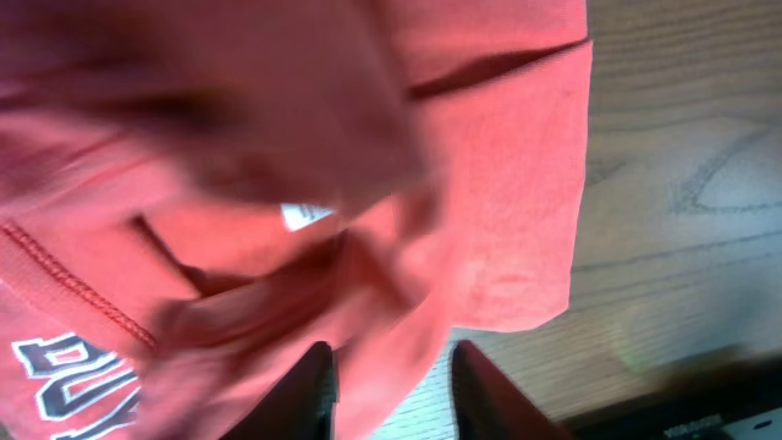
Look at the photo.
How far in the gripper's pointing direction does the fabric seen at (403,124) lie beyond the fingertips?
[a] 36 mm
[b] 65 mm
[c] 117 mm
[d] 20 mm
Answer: [b]
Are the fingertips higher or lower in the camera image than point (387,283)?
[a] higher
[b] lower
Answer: [b]
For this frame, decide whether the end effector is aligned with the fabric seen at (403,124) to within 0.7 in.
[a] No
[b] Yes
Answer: [a]
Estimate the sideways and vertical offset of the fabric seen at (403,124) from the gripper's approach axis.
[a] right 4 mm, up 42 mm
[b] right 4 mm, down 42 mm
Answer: [a]
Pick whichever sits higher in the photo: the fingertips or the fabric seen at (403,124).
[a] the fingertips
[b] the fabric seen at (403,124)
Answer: [b]
